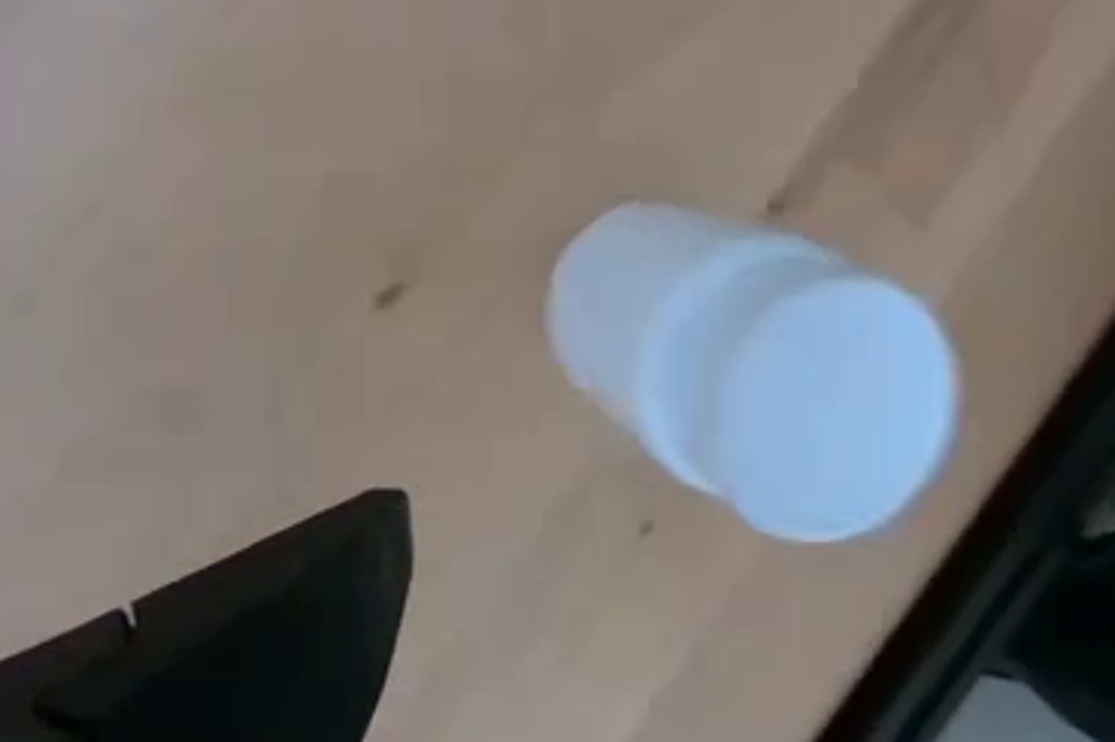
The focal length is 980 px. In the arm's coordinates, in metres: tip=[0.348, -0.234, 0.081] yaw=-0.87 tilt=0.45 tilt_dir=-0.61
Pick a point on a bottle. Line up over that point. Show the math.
Bottle: at (758, 374)
Spot straight below the gripper: (519, 372)
Error right in the picture ≈ 0.009 m
Error up in the picture ≈ 0.015 m
Picture right, in the arm's axes = (cos(yaw), sin(yaw)) = (cos(-0.87), sin(-0.87)) = (0.645, -0.764)
Picture up, in the arm's axes = (-sin(yaw), cos(yaw)) = (0.764, 0.645)
Move = error right · picture right + error up · picture up = 0.009 · (0.645, -0.764) + 0.015 · (0.764, 0.645) = (0.017, 0.003) m
New position = tip + move = (0.348, -0.234) + (0.017, 0.003) = (0.365, -0.231) m
Distance to move = √(0.017² + 0.003²) = 0.017 m
Lined up already (within 0.02 m)? 0.017 < 0.02, so yes
